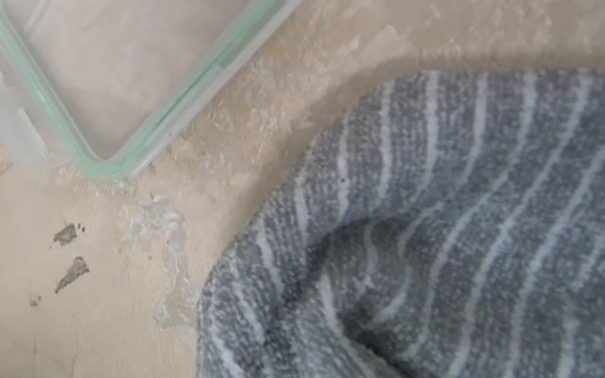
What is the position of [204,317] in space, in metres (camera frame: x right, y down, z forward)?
(-0.034, 0.040, 0.159)

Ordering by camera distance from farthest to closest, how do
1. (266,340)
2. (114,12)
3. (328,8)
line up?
(114,12) > (328,8) > (266,340)

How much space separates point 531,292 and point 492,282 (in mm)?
10

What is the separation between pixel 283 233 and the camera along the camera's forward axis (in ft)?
0.501

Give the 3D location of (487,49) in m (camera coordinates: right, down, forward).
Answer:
(0.059, -0.045, 0.182)

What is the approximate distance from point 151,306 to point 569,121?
164 millimetres

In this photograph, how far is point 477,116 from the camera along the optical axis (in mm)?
160

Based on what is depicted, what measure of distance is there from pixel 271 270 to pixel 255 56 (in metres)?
0.088

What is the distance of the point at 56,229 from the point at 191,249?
0.254ft

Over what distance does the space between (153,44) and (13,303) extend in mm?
150

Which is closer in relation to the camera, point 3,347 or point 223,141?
point 223,141

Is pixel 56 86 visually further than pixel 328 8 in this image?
Yes

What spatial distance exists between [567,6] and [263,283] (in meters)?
0.126

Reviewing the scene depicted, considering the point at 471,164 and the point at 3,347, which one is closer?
the point at 471,164

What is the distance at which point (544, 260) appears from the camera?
6.71 inches

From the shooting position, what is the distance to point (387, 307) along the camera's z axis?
0.159 metres

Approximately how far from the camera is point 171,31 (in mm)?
206

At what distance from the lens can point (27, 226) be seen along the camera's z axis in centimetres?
22.8

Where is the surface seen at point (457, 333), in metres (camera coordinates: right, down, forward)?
(0.042, 0.039, 0.162)

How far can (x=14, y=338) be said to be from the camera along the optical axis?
0.230 meters

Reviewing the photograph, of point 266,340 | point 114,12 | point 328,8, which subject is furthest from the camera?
point 114,12

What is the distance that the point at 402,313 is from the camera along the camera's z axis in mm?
160

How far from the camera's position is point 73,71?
0.717 feet
